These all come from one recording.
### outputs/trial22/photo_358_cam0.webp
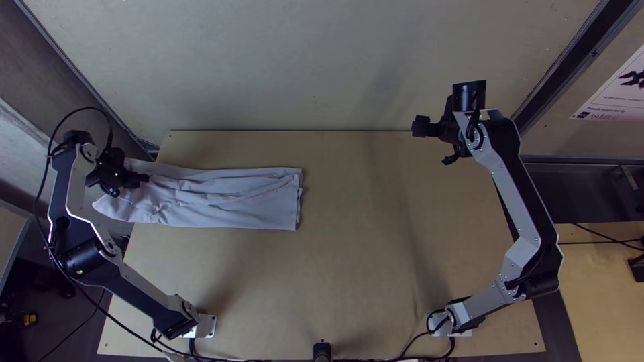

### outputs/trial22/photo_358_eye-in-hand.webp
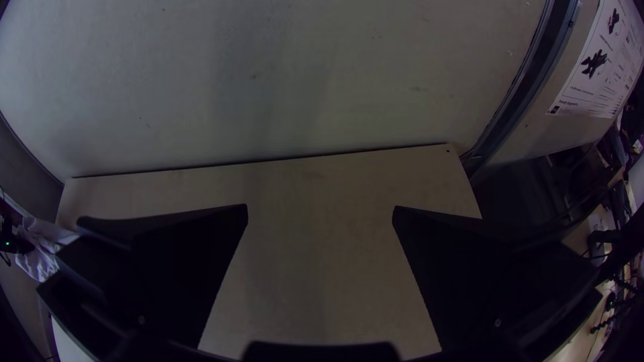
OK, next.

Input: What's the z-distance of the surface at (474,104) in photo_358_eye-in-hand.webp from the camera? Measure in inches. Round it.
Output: 15 inches.
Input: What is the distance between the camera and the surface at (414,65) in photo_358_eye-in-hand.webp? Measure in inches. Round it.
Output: Somewhere near 12 inches.
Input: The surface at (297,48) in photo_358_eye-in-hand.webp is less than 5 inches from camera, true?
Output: no
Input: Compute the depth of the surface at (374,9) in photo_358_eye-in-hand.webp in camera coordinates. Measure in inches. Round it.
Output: Depth: 9 inches.
